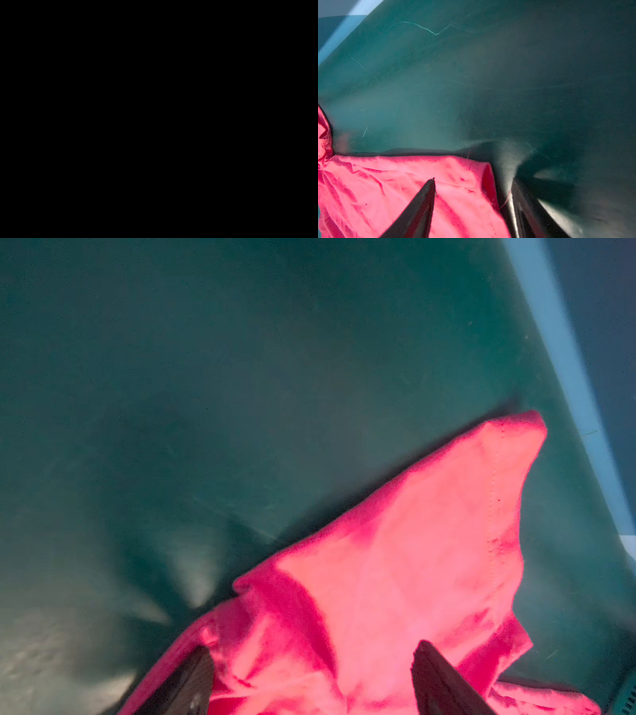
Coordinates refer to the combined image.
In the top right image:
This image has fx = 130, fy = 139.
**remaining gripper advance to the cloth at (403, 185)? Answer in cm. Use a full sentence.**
The remaining forward travel before the fingers are even with the cloth at (403, 185) is 4.2cm.

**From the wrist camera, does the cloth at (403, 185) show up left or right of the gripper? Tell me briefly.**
The cloth at (403, 185) lies to the gripper's left.

